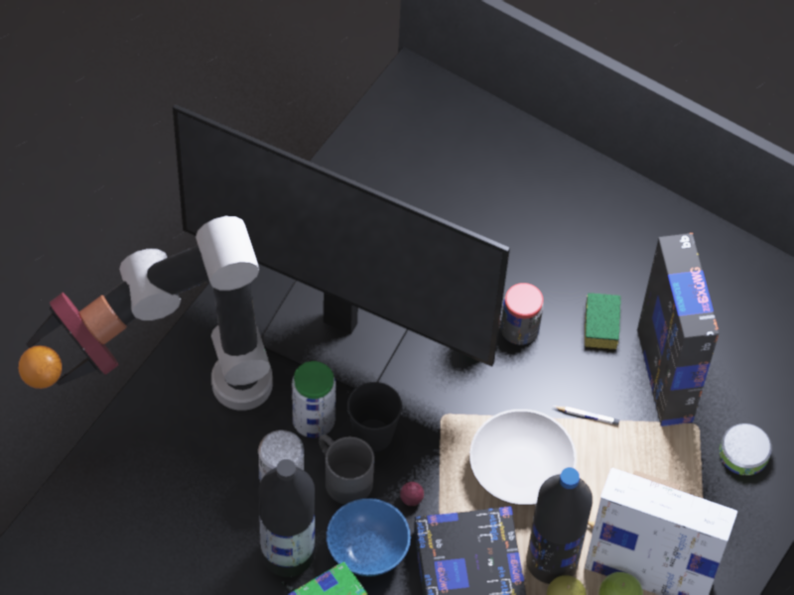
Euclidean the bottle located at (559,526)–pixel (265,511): 0.46 m
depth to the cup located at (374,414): 4.03 m
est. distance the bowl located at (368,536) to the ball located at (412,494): 0.10 m
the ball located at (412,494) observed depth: 3.93 m
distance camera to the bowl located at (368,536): 3.93 m
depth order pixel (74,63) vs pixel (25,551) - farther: pixel (74,63)
